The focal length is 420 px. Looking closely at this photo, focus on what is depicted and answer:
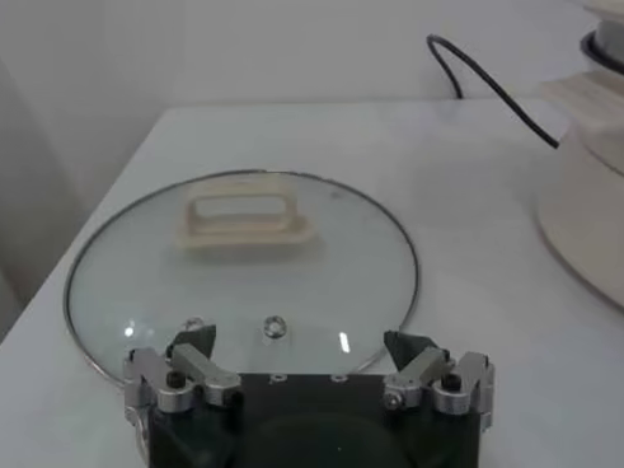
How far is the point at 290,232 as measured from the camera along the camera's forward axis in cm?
31.5

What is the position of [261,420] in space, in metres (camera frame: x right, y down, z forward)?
(-0.017, 0.061, 0.137)

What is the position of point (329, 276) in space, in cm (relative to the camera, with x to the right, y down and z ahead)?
(1.3, 3.2, 31.9)

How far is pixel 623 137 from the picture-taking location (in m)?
0.24

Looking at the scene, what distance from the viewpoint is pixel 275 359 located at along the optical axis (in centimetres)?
25.7

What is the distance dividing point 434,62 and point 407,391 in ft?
1.88

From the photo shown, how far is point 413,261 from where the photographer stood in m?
0.33

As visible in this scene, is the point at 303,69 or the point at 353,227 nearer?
the point at 353,227

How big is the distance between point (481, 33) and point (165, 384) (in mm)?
631

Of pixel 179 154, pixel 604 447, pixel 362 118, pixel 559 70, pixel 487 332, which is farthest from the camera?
pixel 559 70

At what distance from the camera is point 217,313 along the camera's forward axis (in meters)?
0.29

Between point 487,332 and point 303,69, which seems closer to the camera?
point 487,332

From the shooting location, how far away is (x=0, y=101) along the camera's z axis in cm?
58.5

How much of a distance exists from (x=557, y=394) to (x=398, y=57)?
49.6 centimetres

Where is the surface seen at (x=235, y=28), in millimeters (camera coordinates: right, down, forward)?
(-105, -280, 563)

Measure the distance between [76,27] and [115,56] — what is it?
58 millimetres

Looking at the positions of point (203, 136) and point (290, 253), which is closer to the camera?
point (290, 253)

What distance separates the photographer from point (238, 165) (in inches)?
18.39

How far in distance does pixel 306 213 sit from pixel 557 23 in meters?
0.49

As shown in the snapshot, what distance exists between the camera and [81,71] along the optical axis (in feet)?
1.88

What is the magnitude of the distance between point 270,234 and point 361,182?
16.2 centimetres

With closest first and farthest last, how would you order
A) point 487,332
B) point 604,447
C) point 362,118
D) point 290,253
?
point 604,447, point 487,332, point 290,253, point 362,118

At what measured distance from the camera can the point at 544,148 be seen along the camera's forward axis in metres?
0.51
